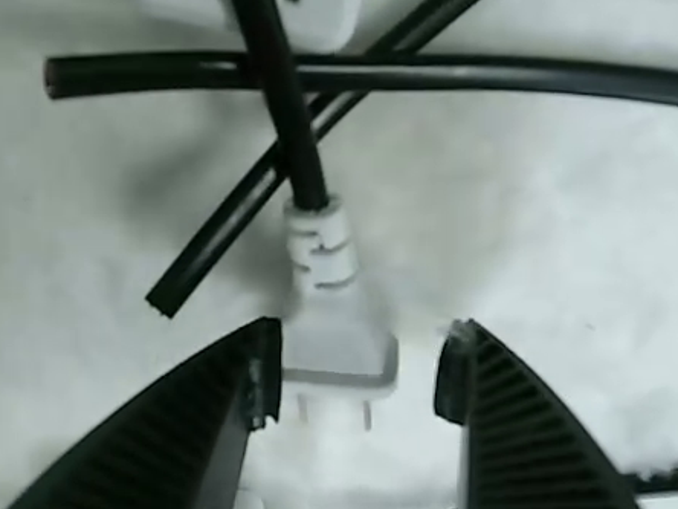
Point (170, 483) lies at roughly 9 centimeters from the camera.
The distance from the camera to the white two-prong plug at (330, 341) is 13 centimeters.
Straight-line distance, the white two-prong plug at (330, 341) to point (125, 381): 5 centimeters.
